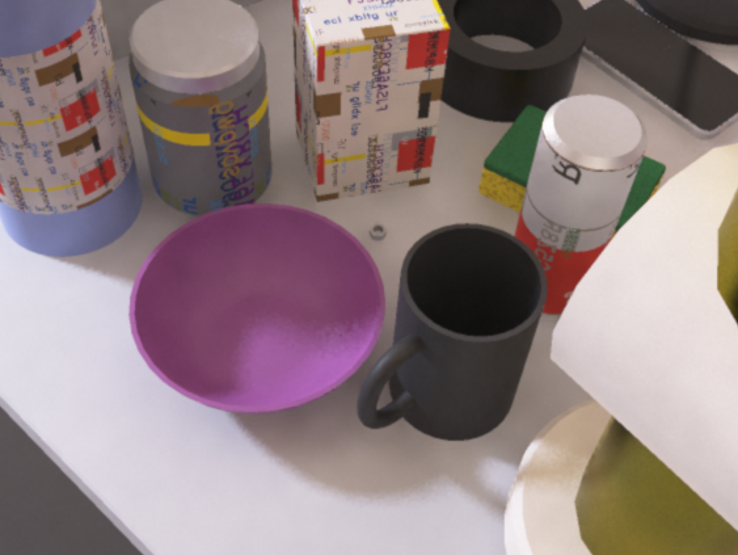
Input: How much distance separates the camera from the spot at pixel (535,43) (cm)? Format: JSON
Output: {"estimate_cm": 72.0}
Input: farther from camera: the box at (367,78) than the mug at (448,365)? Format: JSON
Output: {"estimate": true}
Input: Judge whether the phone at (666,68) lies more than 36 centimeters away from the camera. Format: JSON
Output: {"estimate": true}
